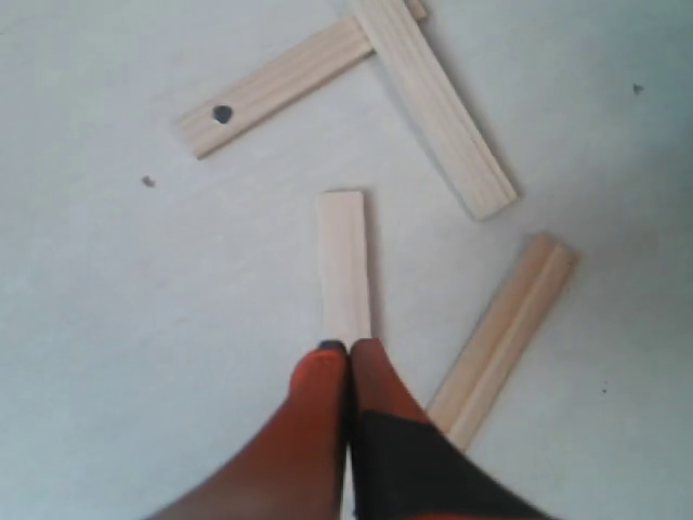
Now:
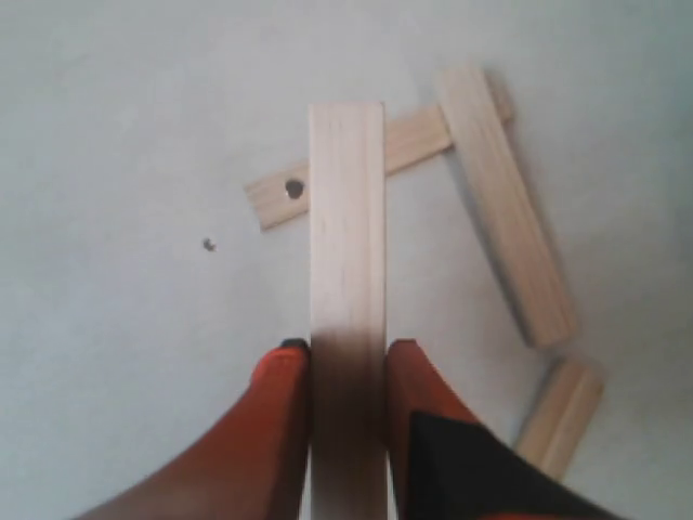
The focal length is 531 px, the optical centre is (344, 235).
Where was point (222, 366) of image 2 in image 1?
[183, 293]
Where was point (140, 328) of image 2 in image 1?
[98, 271]
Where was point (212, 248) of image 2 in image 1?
[152, 184]
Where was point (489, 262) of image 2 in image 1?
[425, 151]
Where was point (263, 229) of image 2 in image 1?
[197, 158]
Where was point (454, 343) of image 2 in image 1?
[402, 234]
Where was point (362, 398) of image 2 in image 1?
on the gripper
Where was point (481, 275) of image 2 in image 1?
[418, 165]
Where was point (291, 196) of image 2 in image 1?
[221, 121]
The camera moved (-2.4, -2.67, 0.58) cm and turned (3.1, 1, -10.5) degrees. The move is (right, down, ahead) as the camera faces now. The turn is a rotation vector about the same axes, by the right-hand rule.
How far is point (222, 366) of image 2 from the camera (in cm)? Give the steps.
Match in image 1: (183, 293)
Lens distortion: small
Corrected for the turn = (183, 293) rotated by (-3.1, -1, 10.5) degrees = (161, 291)
Parallax in y = 291 − 366 = -75 px
Pixels from centre = 291 − 235 = 56 px
Depth = (focal length × move down − pixels from centre × move ahead) / parallax = (531 × (-2.67) − 56 × 0.58) / (-75) = (-1417.77 − 32.48) / (-75) = -1450.25 / (-75) = 19.3 cm
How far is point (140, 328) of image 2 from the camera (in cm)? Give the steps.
Match in image 1: (98, 271)
Lens distortion: small
Corrected for the turn = (98, 271) rotated by (-3.1, -1, 10.5) degrees = (81, 253)
Parallax in y = 253 − 328 = -75 px
Pixels from centre = 253 − 235 = 18 px
Depth = (focal length × move down − pixels from centre × move ahead) / parallax = (531 × (-2.67) − 18 × 0.58) / (-75) = (-1417.77 − 10.44) / (-75) = -1428.21 / (-75) = 19.0 cm
